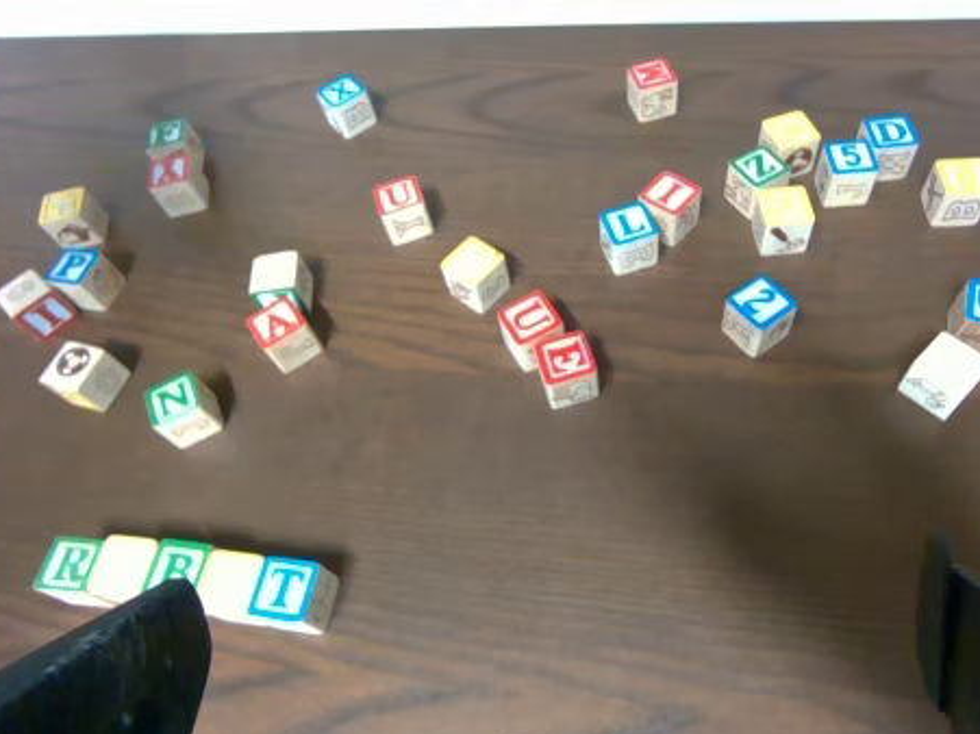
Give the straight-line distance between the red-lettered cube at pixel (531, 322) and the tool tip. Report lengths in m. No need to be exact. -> 0.33
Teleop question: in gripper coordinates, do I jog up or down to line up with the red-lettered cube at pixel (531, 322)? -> down
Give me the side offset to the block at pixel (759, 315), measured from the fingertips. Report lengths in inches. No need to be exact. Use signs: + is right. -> 4
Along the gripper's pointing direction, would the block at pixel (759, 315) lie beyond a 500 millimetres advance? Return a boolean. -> False
